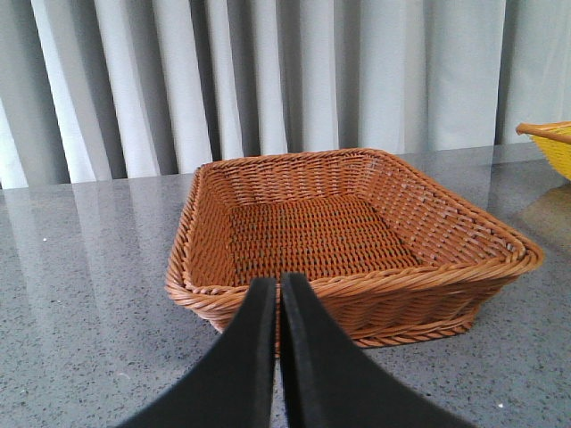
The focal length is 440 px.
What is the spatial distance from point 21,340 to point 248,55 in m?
0.54

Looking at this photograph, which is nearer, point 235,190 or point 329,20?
point 235,190

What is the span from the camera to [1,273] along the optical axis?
17.07 inches

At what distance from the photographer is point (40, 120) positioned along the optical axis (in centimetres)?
71.6

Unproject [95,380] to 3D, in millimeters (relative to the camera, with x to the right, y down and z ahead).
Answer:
(-124, 121, 287)

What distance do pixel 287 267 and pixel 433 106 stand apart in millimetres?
492

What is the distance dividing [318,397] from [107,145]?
0.74 meters

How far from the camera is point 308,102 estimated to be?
2.441 ft

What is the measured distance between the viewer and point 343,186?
570 millimetres

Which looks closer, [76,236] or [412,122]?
[76,236]

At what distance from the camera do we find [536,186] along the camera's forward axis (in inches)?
23.25

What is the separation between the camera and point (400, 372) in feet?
0.92

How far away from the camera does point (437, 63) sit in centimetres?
73.0

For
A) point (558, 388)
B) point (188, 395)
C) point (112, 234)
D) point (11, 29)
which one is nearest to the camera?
point (188, 395)

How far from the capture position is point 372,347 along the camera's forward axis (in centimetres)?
29.7

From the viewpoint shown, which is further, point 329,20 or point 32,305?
point 329,20

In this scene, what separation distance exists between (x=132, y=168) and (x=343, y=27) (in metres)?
0.42

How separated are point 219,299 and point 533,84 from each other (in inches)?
27.80

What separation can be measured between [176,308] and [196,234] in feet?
0.21

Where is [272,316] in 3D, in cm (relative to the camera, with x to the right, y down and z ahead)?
(-0.3, 2.6, 9.2)

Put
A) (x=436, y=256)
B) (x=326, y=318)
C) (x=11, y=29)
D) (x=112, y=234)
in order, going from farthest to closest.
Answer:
1. (x=11, y=29)
2. (x=112, y=234)
3. (x=436, y=256)
4. (x=326, y=318)

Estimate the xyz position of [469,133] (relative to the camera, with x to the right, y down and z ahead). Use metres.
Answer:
(0.320, -0.106, 0.768)

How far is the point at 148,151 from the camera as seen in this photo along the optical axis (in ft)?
2.37
